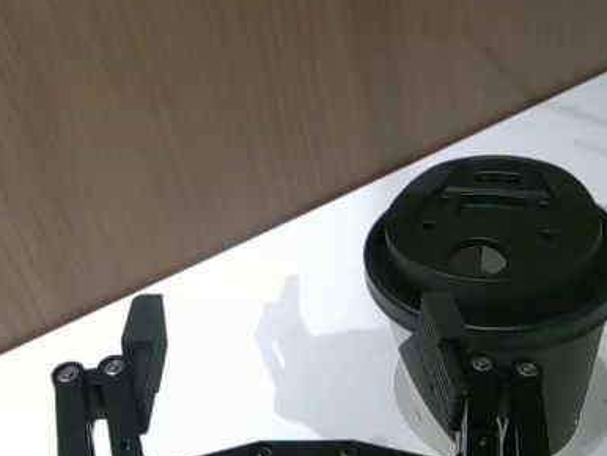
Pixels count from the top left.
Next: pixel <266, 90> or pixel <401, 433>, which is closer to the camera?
Looks like pixel <401, 433>.
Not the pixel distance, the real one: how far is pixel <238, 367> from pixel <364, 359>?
2.6 in or so.
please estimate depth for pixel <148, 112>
That's 14.0 in.
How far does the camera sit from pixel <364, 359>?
The depth is 12.7 in.
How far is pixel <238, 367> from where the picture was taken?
Somewhere near 13.0 in.
